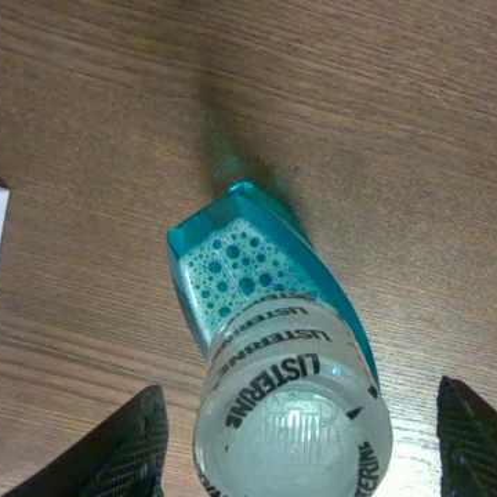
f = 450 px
Need the vertical delta between the gripper's pointing axis and the mouthwash bottle seen at (260, 298) in gripper coordinates.
Answer: Go 0.024 m up.
